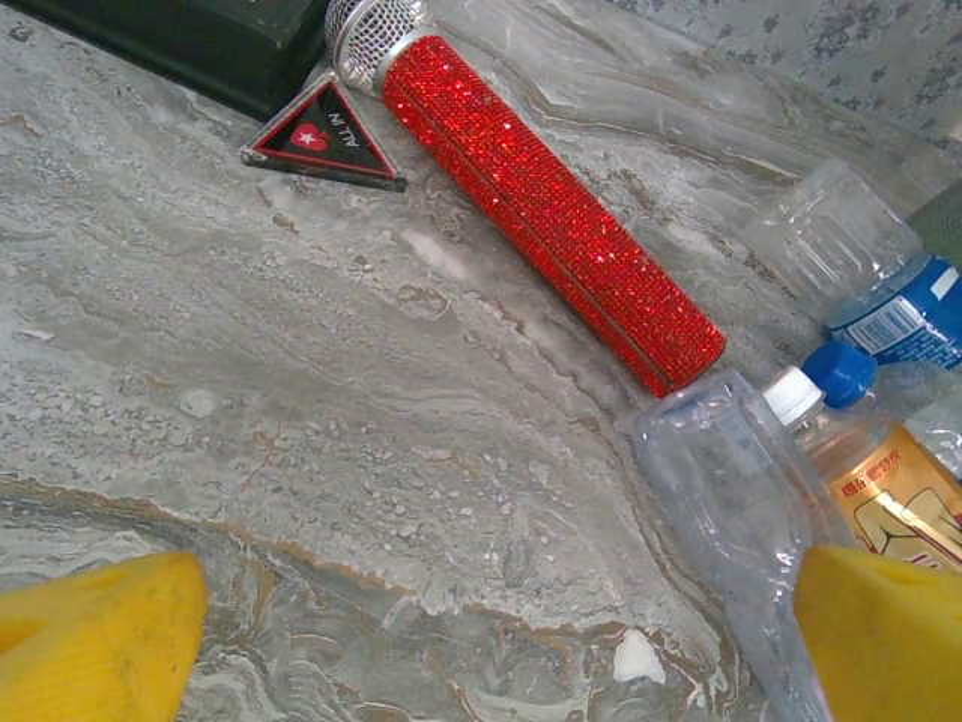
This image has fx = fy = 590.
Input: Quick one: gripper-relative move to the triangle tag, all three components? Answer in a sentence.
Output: Go 76mm to the left, 49mm up and 200mm forward.
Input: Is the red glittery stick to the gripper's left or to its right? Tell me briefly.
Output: Right, I think.
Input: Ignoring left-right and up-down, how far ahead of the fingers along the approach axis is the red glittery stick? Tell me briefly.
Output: Approximately 180mm.
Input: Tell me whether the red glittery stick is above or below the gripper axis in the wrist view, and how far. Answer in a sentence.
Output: You need 19mm up.
